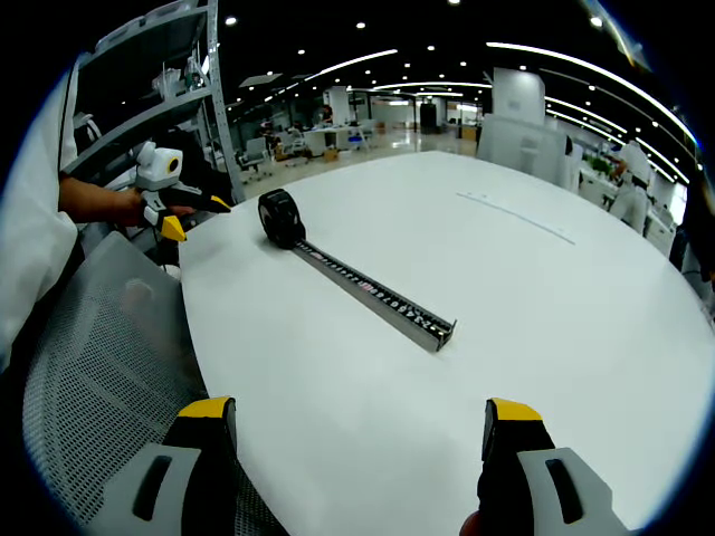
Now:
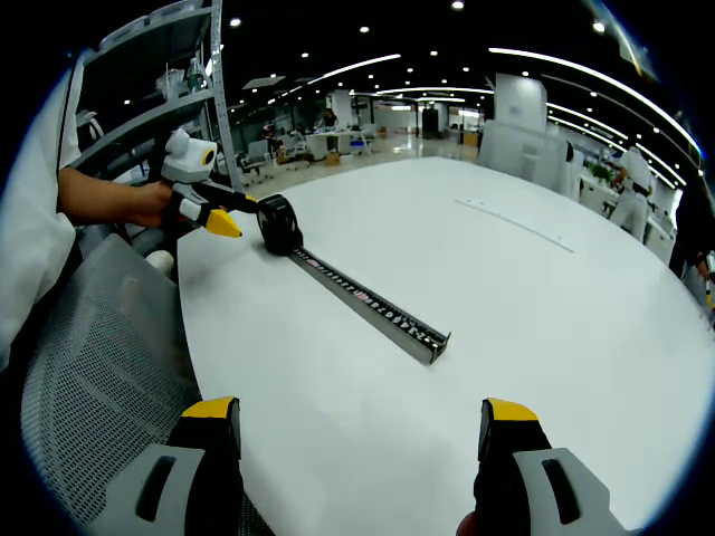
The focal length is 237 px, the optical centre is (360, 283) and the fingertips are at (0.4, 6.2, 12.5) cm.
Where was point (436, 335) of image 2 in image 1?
[441, 323]
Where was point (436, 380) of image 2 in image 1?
[441, 370]
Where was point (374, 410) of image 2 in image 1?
[376, 406]
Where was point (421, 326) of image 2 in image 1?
[427, 315]
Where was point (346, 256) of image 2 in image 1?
[350, 248]
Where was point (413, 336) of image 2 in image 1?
[419, 325]
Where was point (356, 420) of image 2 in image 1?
[358, 417]
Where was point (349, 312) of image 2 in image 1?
[354, 303]
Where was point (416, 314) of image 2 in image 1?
[421, 303]
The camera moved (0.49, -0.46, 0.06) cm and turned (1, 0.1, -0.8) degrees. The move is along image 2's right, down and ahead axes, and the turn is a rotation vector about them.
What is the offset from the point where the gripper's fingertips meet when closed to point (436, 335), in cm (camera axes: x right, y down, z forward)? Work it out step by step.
Match in image 1: (441, 323)
Lens distortion: small
Corrected for the turn = (441, 323) rotated by (-1, -0.1, 0.8) degrees = (440, 328)
Disparity in y = 328 - 335 = -7 px, too small to triangulate
Estimated depth: about 19.5 cm
Right of the camera: about 6.5 cm
Down from the camera: about 4.4 cm
From the fingertips = (right, down, depth) - fingertips = (6.5, 4.4, 19.5) - (0.4, 6.2, 12.5) = (6.1, -1.8, 7.0) cm
Between the fingers? no
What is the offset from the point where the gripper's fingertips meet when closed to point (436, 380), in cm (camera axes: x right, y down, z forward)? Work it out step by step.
Match in image 1: (441, 370)
Lens distortion: small
Corrected for the turn = (441, 370) rotated by (-1, -0.1, 0.8) degrees = (440, 376)
Disparity in x = 440 - 436 = 4 px, too small to triangulate
Estimated depth: about 17.0 cm
Right of the camera: about 6.0 cm
Down from the camera: about 7.6 cm
From the fingertips = (right, down, depth) - fingertips = (6.0, 7.6, 17.0) - (0.4, 6.2, 12.5) = (5.6, 1.4, 4.5) cm
Between the fingers? no
